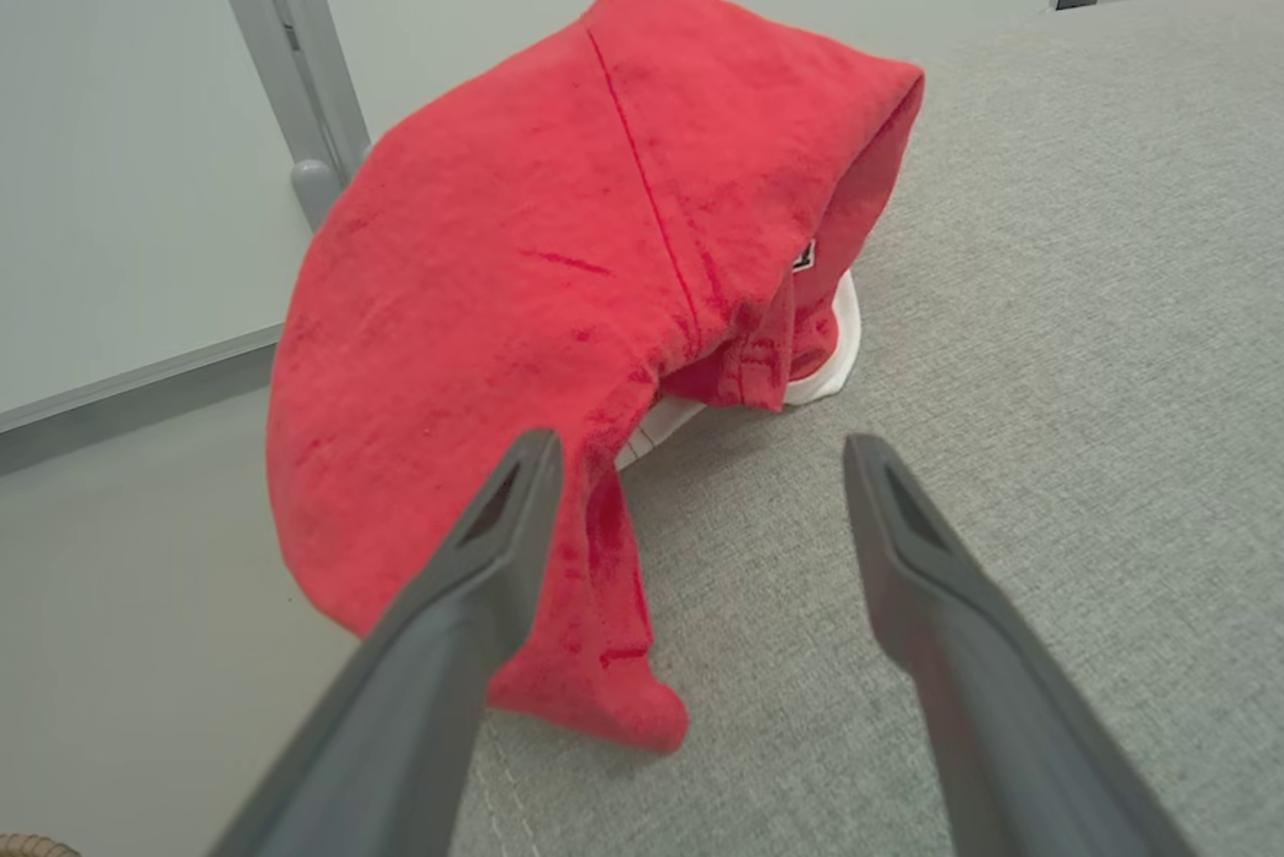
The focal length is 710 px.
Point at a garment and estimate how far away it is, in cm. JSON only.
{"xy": [549, 282], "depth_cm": 14.5}
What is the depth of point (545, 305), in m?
0.143
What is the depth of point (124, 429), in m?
0.764
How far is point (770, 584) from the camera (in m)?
0.172
